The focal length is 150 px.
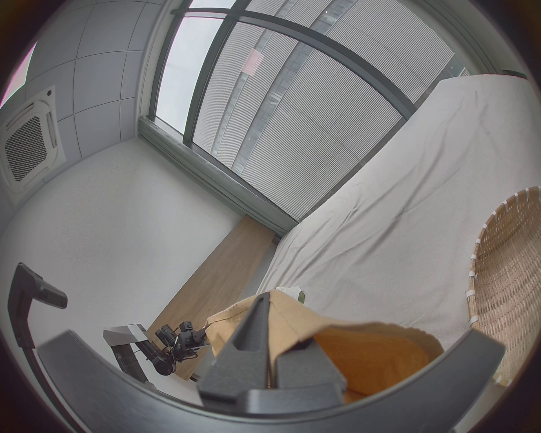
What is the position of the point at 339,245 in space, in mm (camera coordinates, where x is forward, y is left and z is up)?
(588, -297, -121)

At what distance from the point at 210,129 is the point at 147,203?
99.9cm

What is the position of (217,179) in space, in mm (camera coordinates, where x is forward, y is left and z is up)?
(1416, 540, 390)

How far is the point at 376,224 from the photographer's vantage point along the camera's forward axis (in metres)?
0.450

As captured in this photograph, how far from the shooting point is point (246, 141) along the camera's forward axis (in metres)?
1.285

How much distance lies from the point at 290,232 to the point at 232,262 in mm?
613

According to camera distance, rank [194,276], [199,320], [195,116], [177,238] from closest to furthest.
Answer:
1. [199,320]
2. [194,276]
3. [177,238]
4. [195,116]

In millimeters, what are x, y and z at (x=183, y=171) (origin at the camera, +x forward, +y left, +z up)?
(1588, 1058, 565)

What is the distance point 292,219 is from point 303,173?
476mm

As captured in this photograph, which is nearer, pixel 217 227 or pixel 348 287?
pixel 348 287

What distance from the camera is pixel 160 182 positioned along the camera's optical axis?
53.70 inches

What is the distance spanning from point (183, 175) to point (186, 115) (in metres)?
0.744

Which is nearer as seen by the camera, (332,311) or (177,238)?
(332,311)

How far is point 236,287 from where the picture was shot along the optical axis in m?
1.081

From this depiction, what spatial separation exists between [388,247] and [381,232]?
0.074 meters

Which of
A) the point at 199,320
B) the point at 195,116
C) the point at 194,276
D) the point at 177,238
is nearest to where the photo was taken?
the point at 199,320

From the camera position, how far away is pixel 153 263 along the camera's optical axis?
3.022ft

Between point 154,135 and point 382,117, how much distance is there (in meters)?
2.383

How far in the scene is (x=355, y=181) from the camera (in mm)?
850

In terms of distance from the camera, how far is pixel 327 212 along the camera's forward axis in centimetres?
96.3

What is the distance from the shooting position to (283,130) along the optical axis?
1103mm

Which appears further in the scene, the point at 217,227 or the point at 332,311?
the point at 217,227

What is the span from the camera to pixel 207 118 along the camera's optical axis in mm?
1290
